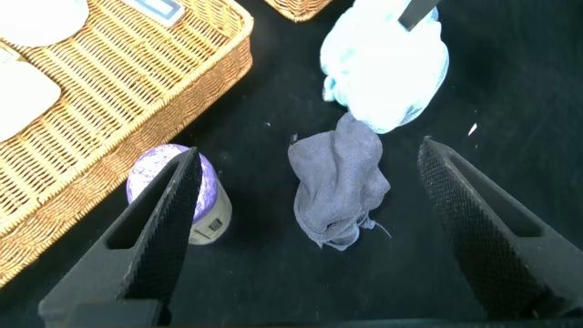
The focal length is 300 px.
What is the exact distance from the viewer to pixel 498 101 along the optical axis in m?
0.394

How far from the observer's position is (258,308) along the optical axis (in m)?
0.279

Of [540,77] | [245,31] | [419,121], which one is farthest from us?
[540,77]

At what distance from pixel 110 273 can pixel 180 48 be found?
355 mm

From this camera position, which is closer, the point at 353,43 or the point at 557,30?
the point at 353,43

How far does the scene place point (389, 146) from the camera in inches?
13.85

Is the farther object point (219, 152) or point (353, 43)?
point (219, 152)

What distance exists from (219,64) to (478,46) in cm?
37.5

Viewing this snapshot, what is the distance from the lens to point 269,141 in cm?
33.9

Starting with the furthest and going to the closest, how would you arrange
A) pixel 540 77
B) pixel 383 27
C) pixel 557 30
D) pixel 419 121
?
pixel 557 30
pixel 540 77
pixel 419 121
pixel 383 27

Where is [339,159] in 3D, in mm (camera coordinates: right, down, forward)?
(51, -3, 281)

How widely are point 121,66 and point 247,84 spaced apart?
15.1 cm

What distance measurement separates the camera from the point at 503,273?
0.245 feet

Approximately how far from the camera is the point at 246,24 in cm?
31.3

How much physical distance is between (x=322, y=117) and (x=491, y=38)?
0.300m

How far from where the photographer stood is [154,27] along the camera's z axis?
1.216ft

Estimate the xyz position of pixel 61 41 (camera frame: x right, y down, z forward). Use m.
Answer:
(-0.271, -0.147, 0.352)

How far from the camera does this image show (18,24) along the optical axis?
0.346 metres

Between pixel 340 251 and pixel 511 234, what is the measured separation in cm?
24.0

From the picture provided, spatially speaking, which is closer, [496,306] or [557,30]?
[496,306]

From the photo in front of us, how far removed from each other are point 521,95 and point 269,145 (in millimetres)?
357

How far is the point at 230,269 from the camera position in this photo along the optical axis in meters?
0.289

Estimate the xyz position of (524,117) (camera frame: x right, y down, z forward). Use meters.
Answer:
(0.318, -0.061, 0.388)
